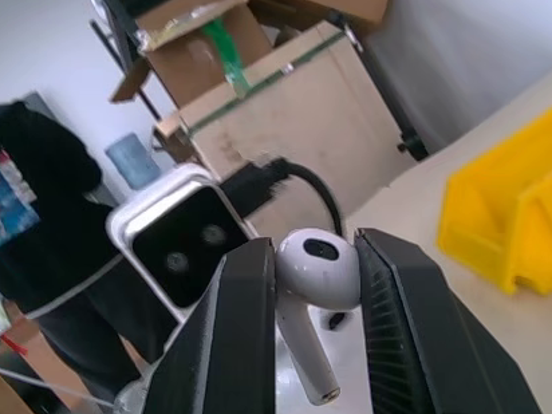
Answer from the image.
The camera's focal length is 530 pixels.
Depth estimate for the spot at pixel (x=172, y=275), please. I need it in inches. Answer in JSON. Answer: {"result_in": 8.1}
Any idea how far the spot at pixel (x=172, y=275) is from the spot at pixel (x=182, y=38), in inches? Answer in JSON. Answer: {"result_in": 37.2}
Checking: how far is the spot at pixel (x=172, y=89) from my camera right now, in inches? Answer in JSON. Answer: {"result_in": 42.5}
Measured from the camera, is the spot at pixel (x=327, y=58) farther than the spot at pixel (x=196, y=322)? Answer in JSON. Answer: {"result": true}
